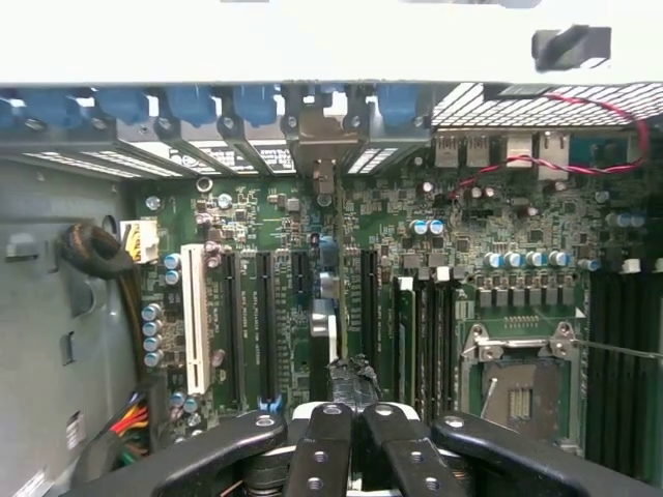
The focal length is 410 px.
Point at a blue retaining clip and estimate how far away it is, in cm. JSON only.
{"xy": [192, 104], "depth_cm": 11.7}
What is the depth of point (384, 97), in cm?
12.1
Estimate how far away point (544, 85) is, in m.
0.096
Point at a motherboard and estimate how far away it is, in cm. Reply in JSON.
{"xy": [457, 289], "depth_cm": 24.6}
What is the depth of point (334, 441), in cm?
9.2
